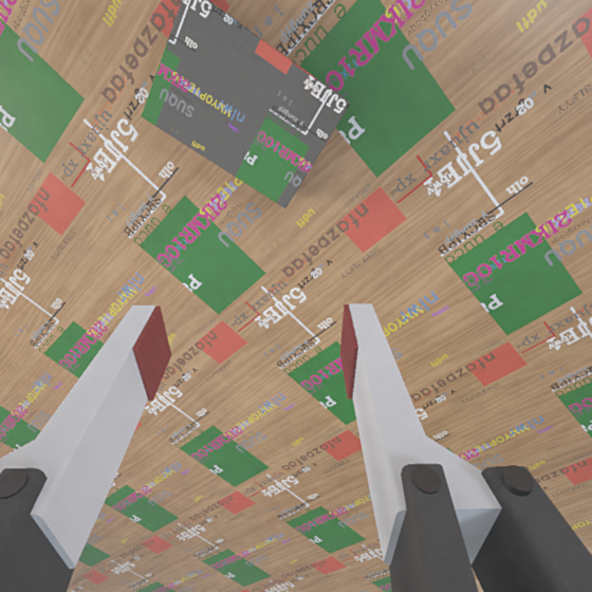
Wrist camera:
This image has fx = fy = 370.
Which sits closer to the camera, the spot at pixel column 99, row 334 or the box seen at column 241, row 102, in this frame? the box seen at column 241, row 102
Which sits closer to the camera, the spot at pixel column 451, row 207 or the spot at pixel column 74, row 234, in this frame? the spot at pixel column 451, row 207
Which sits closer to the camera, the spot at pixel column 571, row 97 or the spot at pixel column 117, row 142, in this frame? the spot at pixel column 571, row 97
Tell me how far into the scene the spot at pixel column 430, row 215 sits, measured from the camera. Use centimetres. 36.6 cm
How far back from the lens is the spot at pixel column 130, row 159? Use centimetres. 36.8 cm
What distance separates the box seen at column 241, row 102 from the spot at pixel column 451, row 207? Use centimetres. 21.6 cm
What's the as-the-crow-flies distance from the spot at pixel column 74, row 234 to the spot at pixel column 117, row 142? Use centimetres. 12.2 cm
